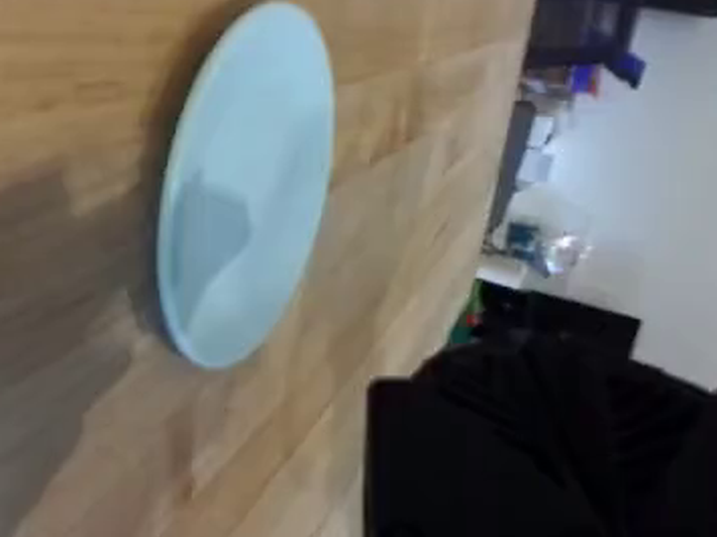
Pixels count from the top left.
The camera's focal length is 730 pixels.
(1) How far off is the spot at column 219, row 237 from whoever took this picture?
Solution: It's 220 mm away.
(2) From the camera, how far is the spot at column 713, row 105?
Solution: Close to 2215 mm.
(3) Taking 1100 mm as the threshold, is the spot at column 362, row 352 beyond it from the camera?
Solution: No
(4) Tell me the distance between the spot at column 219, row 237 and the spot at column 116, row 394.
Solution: My estimate is 55 mm.
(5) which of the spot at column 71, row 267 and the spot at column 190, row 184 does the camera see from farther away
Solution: The spot at column 190, row 184 is more distant.
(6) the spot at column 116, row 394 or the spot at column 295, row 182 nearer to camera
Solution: The spot at column 116, row 394, it seems.
